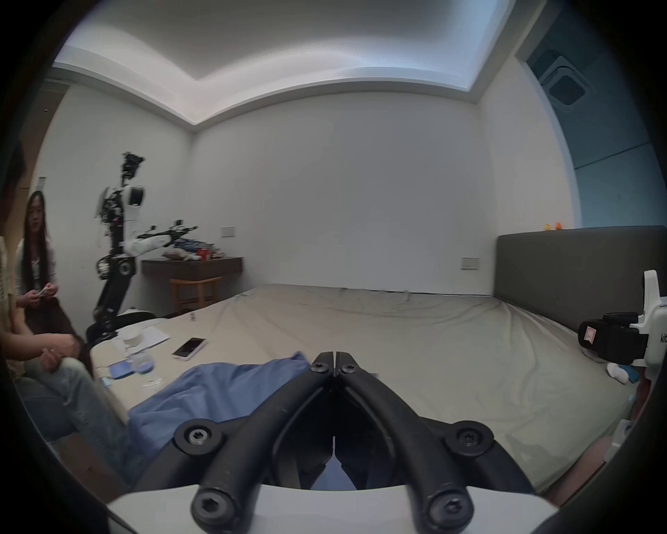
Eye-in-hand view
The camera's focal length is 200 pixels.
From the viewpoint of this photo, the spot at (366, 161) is 146 cm away.
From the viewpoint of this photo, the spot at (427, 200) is 139 cm away.
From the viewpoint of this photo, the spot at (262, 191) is 164 cm away.
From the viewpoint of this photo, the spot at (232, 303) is 107 cm away.
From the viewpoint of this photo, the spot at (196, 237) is 183 cm away.
